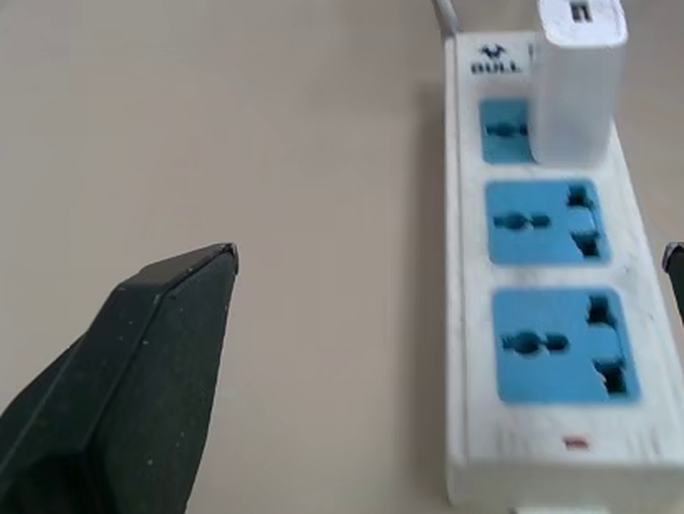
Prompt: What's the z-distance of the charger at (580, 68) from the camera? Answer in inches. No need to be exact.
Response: About 7 inches from the camera.

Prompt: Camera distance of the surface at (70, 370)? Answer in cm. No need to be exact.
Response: I'd say 7 centimetres.

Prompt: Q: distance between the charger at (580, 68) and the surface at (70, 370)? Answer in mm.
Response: Best guess: 155 millimetres.

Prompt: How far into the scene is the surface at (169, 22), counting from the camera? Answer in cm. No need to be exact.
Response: Looks like 35 centimetres.

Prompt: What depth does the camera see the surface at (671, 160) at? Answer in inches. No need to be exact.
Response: It's 10 inches away.

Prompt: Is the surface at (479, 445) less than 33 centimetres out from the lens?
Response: Yes

